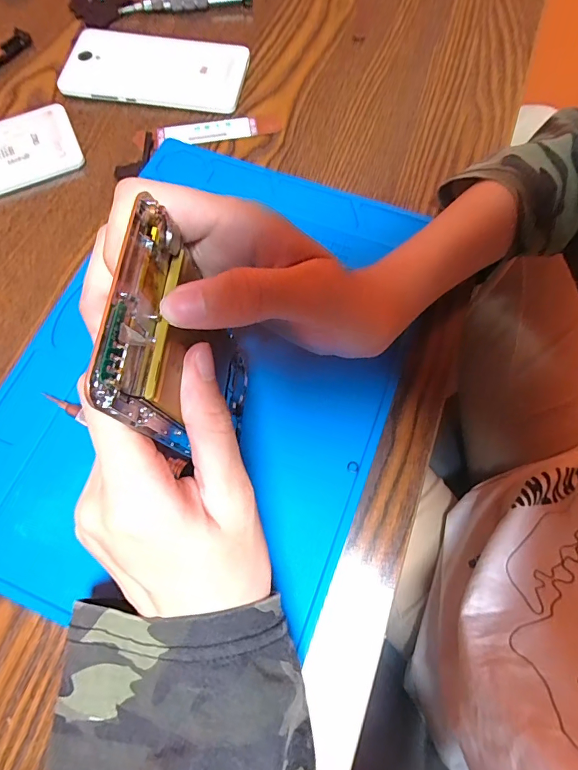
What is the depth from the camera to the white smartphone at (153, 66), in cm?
35.3
